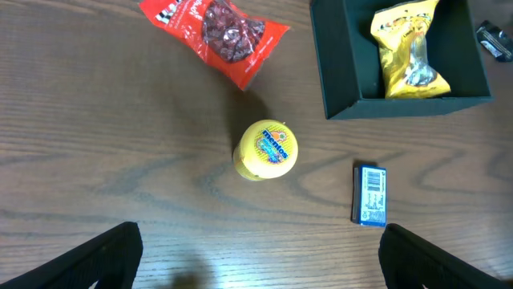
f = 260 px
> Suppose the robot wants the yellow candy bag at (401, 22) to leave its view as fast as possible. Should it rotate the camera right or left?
Left
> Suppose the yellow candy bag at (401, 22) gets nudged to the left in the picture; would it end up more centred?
Yes
